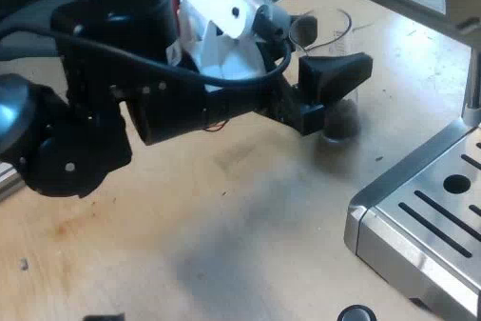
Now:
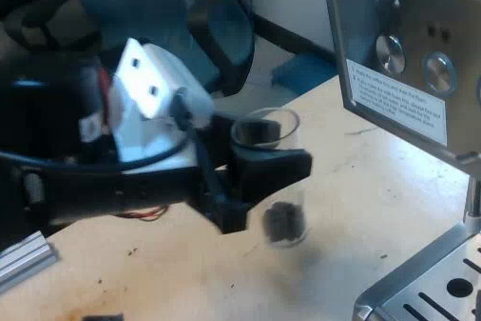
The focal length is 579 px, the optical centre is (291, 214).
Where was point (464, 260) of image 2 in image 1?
[462, 156]
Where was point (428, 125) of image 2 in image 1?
out of view
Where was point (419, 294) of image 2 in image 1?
[415, 192]
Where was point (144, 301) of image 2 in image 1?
[134, 212]
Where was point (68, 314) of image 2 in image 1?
[58, 226]
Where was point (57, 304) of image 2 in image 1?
[46, 217]
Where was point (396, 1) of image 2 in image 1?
out of view
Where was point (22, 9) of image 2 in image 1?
out of view
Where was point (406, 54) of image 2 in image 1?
out of view
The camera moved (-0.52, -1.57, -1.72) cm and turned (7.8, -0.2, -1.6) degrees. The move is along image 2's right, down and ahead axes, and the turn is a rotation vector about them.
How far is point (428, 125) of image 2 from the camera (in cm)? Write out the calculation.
Match in image 1: out of view, so can't triangulate
Estimated depth ≈ 27.3 cm
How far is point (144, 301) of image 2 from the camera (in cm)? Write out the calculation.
Match in image 1: (134, 212)
Lens distortion: small
Without the rotation = (134, 212) rotated by (-7.8, 0.2, 1.6) degrees = (134, 287)
Parallax in y = 287 - 301 = -14 px
Pixels from centre = 287 - 214 = 73 px
Depth = (focal length × move down - pixels from centre × move ahead) / parallax = (579 × (-1.57) - 73 × (-1.72)) / (-14) = (-909.03 - (-125.56)) / (-14) = -783.47 / (-14) = 56.0 cm
